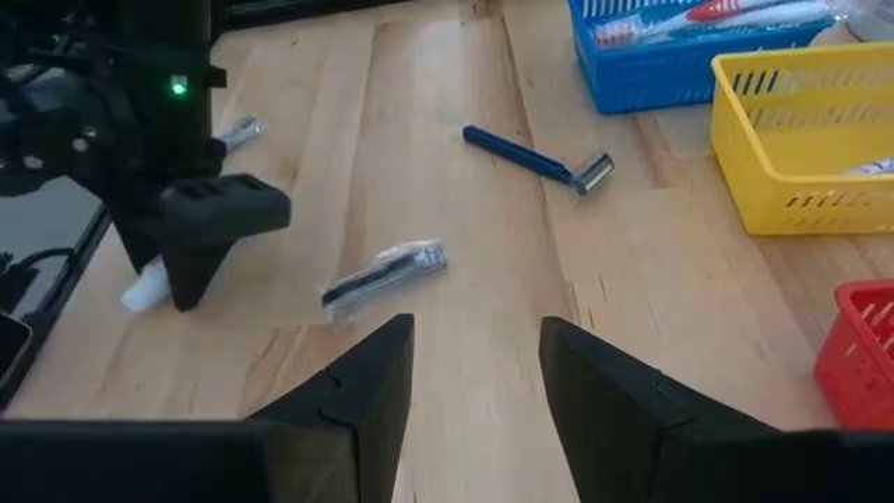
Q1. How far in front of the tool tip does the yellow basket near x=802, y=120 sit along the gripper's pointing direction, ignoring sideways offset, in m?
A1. 0.217

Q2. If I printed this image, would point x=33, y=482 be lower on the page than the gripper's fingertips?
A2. yes

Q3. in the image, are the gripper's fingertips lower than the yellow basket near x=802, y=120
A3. yes

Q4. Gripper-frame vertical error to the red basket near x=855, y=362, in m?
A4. 0.047 down

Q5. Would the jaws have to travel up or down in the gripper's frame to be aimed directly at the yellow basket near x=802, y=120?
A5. up

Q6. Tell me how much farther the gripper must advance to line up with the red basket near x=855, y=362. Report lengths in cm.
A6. 5.7

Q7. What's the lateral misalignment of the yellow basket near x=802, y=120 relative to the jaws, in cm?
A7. 23.0 to the right

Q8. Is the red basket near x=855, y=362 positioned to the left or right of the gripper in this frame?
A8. right

